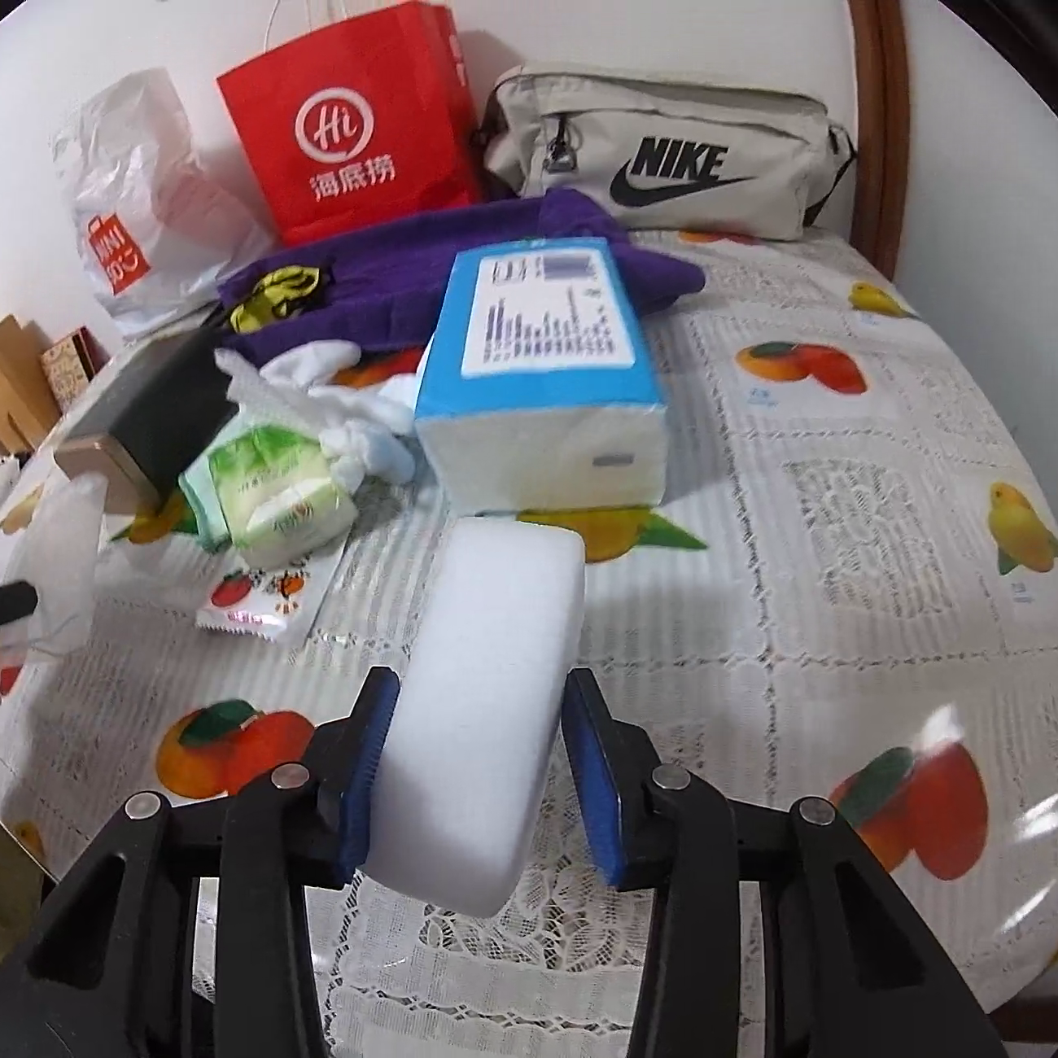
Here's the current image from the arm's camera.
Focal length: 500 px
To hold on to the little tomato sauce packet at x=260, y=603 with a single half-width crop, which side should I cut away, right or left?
right

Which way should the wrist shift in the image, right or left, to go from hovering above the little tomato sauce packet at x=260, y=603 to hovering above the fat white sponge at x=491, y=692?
right

